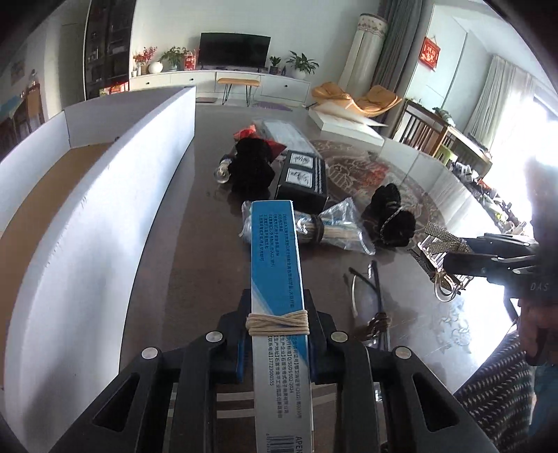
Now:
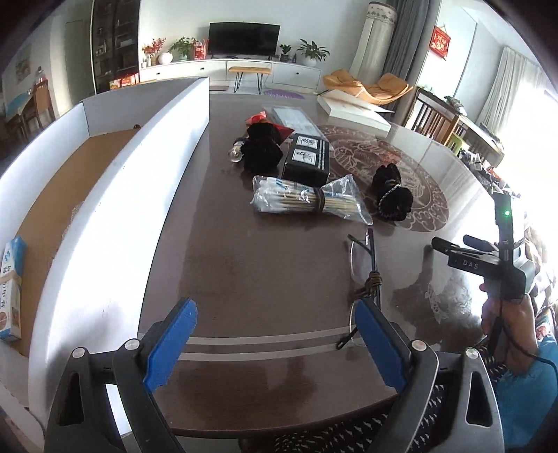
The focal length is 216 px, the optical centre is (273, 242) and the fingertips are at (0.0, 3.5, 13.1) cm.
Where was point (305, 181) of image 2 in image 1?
[300, 206]
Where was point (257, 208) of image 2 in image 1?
[247, 241]
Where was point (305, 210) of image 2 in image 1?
[301, 242]
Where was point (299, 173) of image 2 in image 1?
[293, 196]
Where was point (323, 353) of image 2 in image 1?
[326, 404]
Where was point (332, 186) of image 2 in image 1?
[331, 213]
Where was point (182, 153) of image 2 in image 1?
[163, 171]
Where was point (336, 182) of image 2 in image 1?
[335, 208]
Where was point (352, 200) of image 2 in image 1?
[353, 227]
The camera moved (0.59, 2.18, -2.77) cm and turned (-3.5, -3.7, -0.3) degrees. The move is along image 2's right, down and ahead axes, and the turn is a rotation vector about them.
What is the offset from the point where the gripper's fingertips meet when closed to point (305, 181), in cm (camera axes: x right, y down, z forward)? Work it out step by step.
In image 1: (300, 206)
Lens distortion: too large to triangulate
Estimated depth ≈ 26.1 cm
Right of the camera ≈ 4.0 cm
Down from the camera ≈ -7.7 cm
Offset = (right, down, depth) - fingertips = (4.0, -7.7, 26.1) - (0.0, 3.5, 13.1) = (4.0, -11.2, 13.0) cm
Between the fingers? no
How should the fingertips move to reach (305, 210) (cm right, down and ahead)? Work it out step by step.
In image 1: (301, 242)
Lens distortion: small
With the camera's turn undone = (301, 242) rotated by (3.5, 3.7, 0.3) degrees = (315, 229)
Disparity in y = 229 - 210 = 19 px
Pixels from centre = 229 - 242 = -13 px
Depth = (focal length × move down - pixels from centre × move ahead) / disparity = (216 × 2.18 - (-13) × (-2.77)) / 19 = (470.88 - 36.01) / 19 = 434.87 / 19 = 22.9 cm
Right of the camera = (x - centre x) × depth / focal length = (305 - 273) × 22.9 / 216 = 3.4 cm
Down from the camera = (y - centre y) × depth / focal length = (210 - 242) × 22.9 / 216 = -3.4 cm
Offset = (right, down, depth) - fingertips = (3.4, -3.4, 22.9) - (0.0, 3.5, 13.1) = (3.4, -6.9, 9.8) cm
Between the fingers? no
